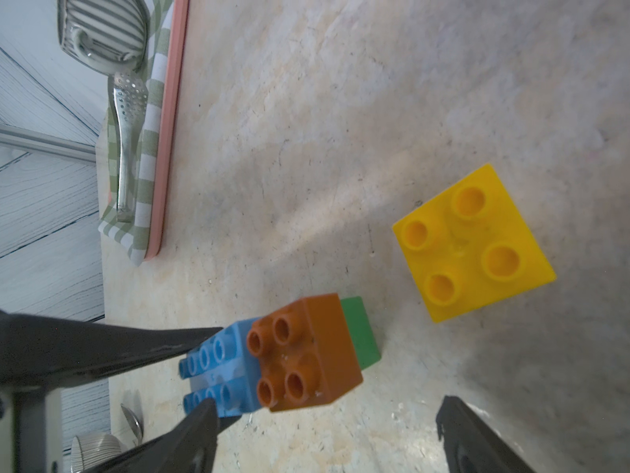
<question>Compute the left/right, up/down and forward/back components of the move to the orange-brown brick @ x=299, y=342, in the hand frame.
a: left: 11 mm; down: 26 mm; forward: 1 mm b: left: 11 mm; up: 26 mm; forward: 1 mm</question>
<answer>b</answer>
<question>Work out how far left or right the yellow brick @ x=472, y=253 is from the claw.
a: right: 36 mm b: left: 36 mm</question>
<answer>a</answer>
<question>In 3D, how far are the fingertips from the green brick @ x=362, y=337?
a: 33 mm b: 20 mm</question>
<answer>a</answer>
<question>Vertically, in the gripper's view, how far is the yellow brick @ x=472, y=253 from the jaws' center line?
a: down: 57 mm b: up: 57 mm</question>
<answer>b</answer>
